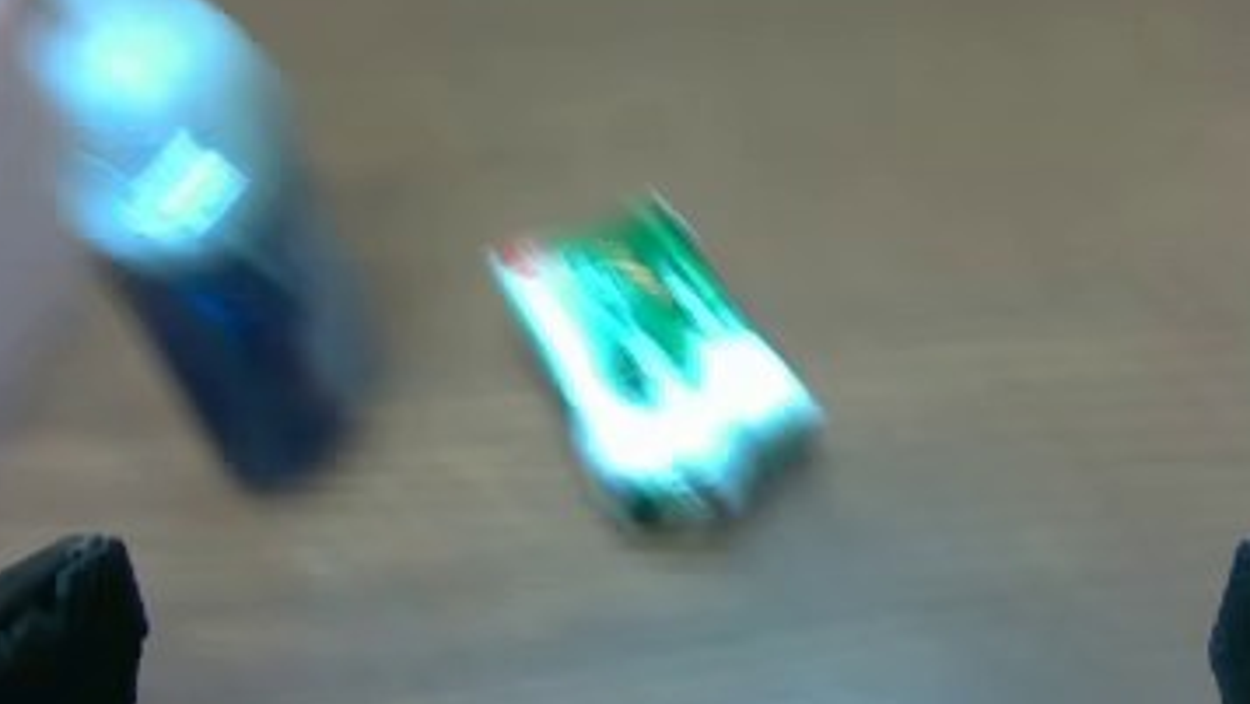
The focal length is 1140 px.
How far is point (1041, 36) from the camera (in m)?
0.426
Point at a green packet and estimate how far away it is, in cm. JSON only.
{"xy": [691, 408], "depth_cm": 27.9}
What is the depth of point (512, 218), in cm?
38.0
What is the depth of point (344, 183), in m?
0.403
